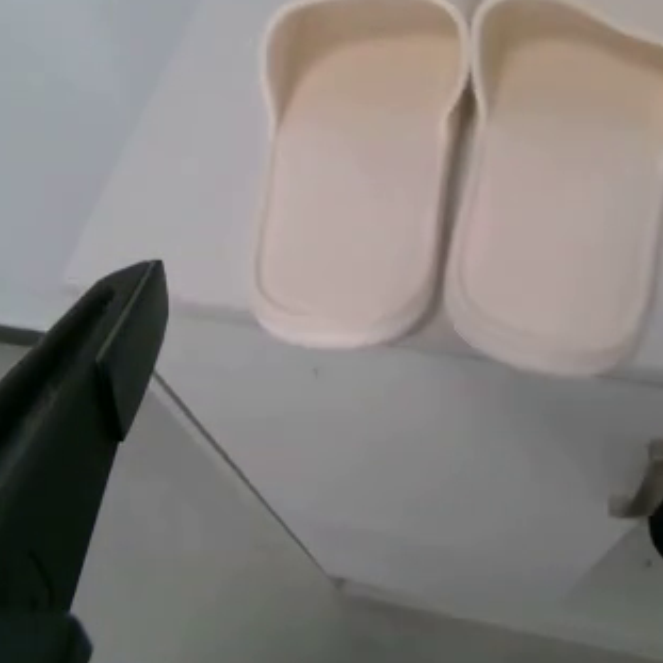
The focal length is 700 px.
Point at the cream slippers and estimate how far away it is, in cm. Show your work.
Location: (367, 171)
Opposite edges: (268, 132), (457, 150)
Apparent span = sqrt((457 - 268)**2 + (150 - 132)**2) = 190 px
Actual span ~ 8.9 cm
Depth = focal length * actual span / apparent span = 700 * 8.9 / 190 = 32.8 cm
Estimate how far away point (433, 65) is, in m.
0.34
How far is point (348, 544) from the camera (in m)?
0.70
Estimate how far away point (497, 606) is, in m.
0.92
